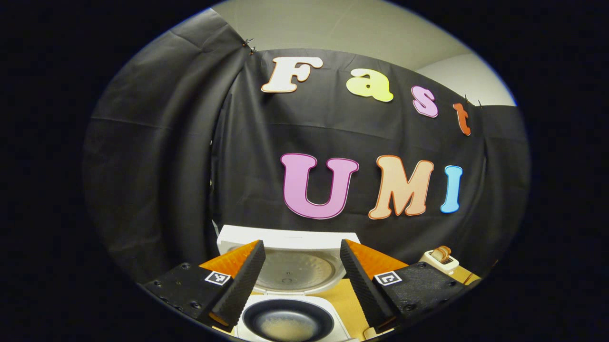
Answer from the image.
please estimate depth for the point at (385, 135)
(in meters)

0.540 m

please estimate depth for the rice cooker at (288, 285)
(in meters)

0.250 m

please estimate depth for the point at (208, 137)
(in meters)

0.502 m

